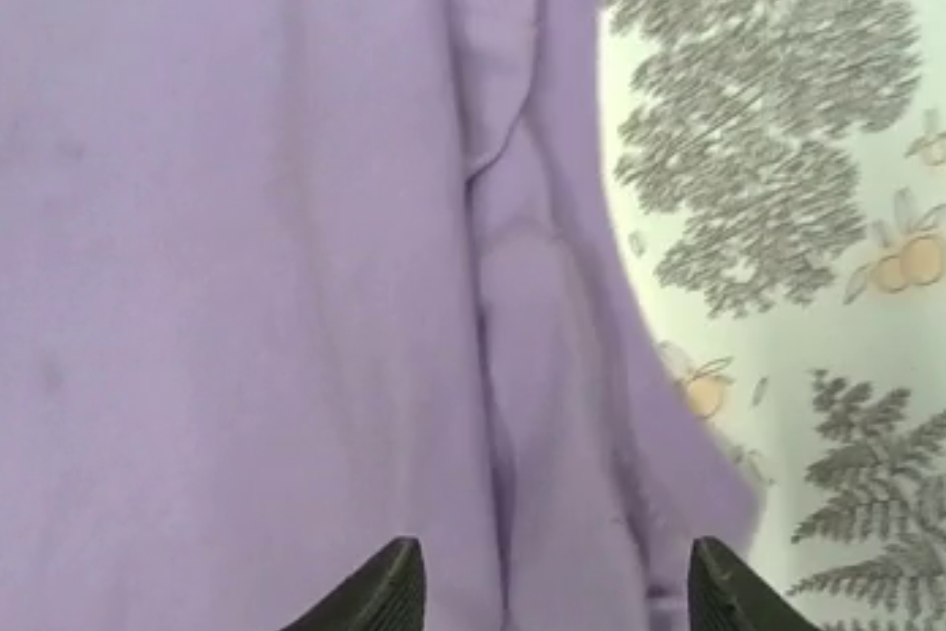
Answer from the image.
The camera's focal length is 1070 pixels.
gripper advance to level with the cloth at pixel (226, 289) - 4.9 inches.
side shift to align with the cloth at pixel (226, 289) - 3.4 inches left.
